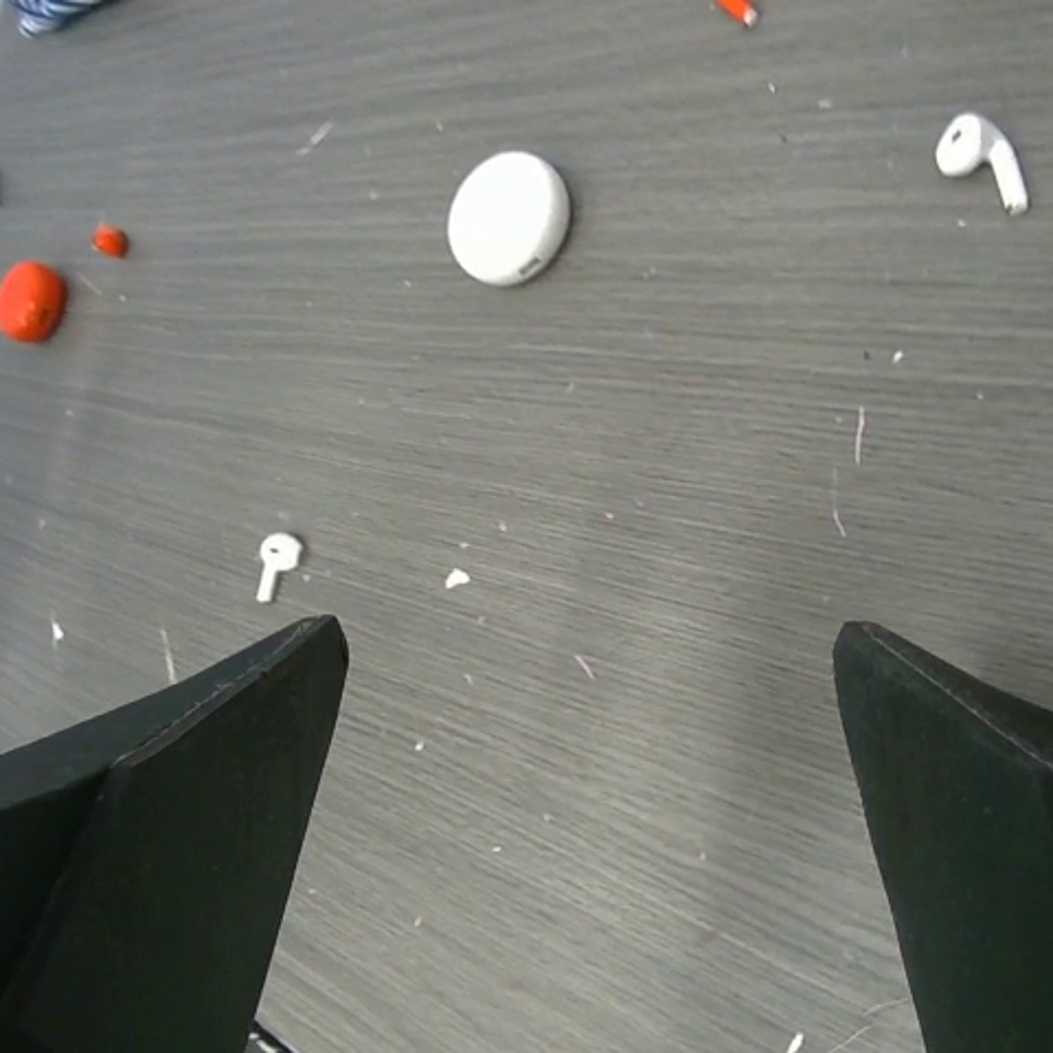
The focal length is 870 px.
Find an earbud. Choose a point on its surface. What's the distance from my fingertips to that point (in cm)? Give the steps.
Where the fingertips would meet: pixel (585, 640), depth ≈ 14.9 cm
Earbud: pixel (972, 141), depth ≈ 23.7 cm
Forward = object depth − fingertip depth = 23.7 − 14.9 = 8.8 cm
Right of the fingertips ≈ 10.6 cm
Down from the fingertips ≈ -12.8 cm
Distance = √(forward² + right² + down²) = √(8.8² + 10.6² + (-12.8)²) = 18.8 cm
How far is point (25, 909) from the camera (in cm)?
7.0
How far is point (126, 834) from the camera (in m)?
0.084
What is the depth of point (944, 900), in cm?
10.4
